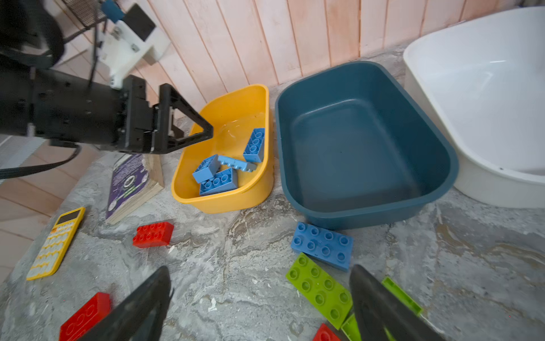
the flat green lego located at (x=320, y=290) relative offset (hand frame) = right: 2 inches; down: 4 inches; forward: 2 inches
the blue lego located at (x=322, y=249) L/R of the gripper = right
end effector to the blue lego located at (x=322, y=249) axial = 3 inches
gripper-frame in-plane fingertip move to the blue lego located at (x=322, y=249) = right: 3 inches; down: 3 inches
